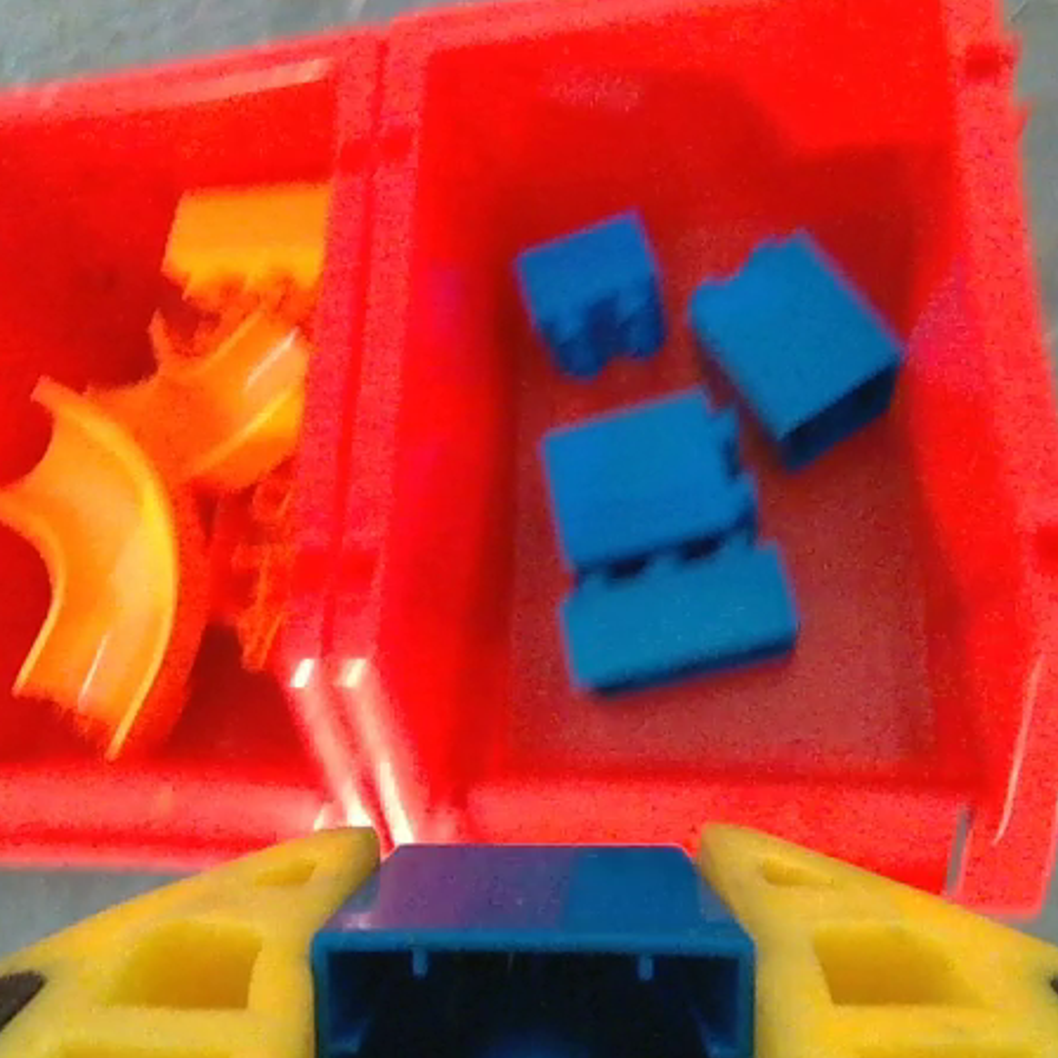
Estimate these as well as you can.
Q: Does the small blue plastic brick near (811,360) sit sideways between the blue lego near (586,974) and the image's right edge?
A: yes
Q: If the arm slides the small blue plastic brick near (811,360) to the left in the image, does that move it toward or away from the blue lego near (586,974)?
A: toward
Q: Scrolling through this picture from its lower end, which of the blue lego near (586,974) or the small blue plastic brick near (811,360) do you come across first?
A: the blue lego
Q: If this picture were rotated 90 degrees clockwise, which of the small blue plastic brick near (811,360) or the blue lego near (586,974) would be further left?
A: the blue lego
